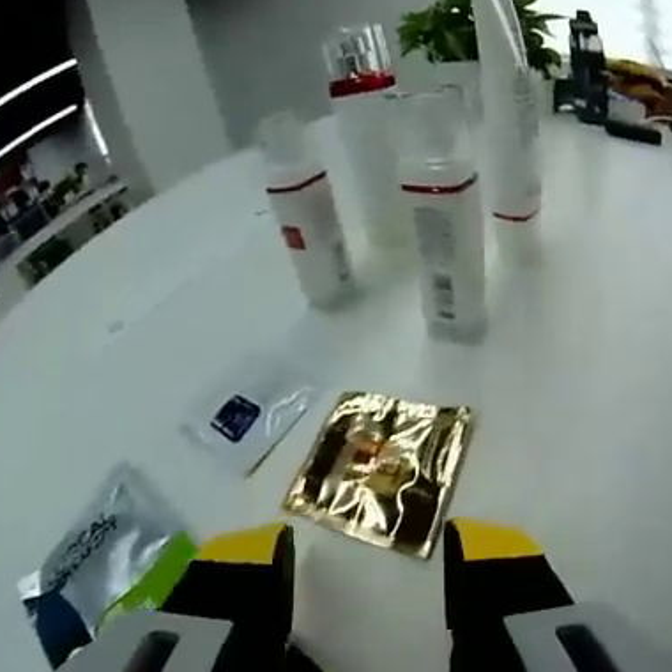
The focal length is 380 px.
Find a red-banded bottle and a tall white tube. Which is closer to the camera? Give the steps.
Red-banded bottle: pixel (310, 223), depth ≈ 19.4 cm
Tall white tube: pixel (506, 85), depth ≈ 15.3 cm
Compare the depths: 15.3 < 19.4
Closer: tall white tube
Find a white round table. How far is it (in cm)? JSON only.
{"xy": [626, 421], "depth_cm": 13.1}
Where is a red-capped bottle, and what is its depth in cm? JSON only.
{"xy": [363, 121], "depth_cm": 21.3}
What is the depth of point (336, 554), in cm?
12.3
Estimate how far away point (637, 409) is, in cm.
13.3
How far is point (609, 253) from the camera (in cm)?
21.9
